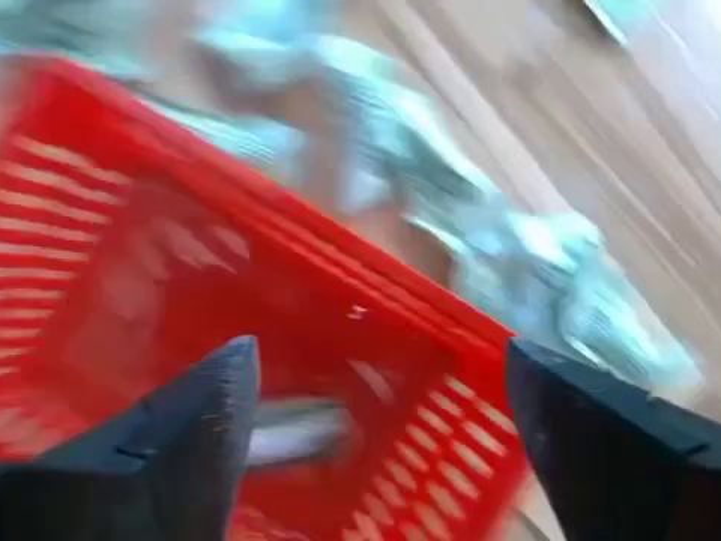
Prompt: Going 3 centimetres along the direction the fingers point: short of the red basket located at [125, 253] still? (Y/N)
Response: Y.

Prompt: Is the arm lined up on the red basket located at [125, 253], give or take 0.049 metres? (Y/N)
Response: N.

